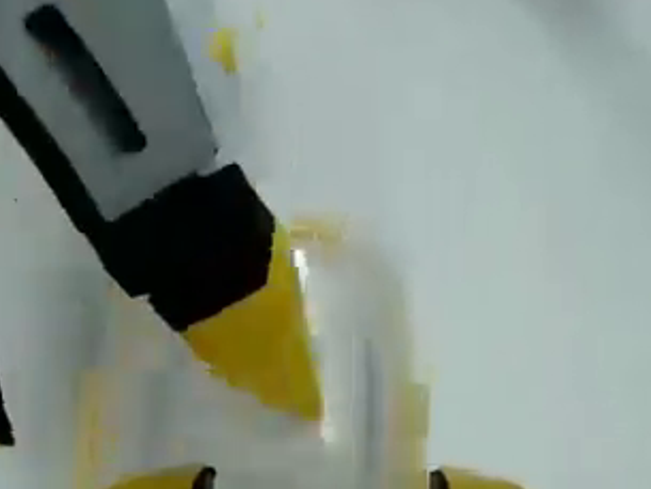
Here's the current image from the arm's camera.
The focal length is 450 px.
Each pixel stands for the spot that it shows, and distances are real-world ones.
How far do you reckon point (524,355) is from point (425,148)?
Roughly 5.5 in.
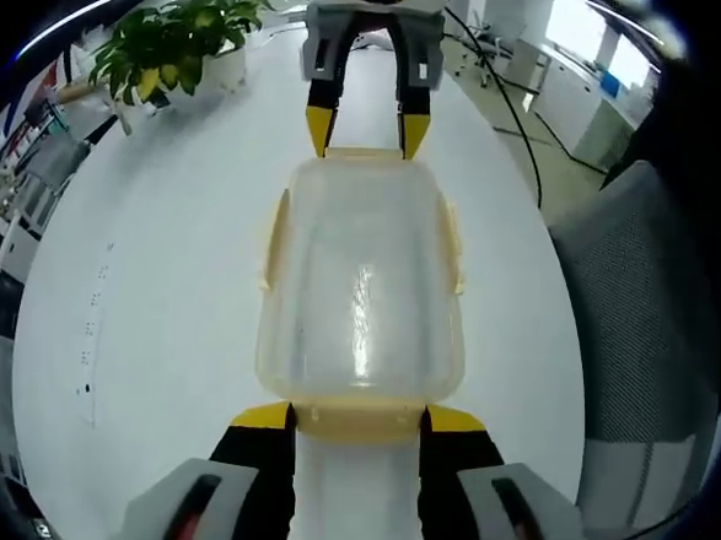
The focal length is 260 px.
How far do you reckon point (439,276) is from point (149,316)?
Roughly 11.6 in.
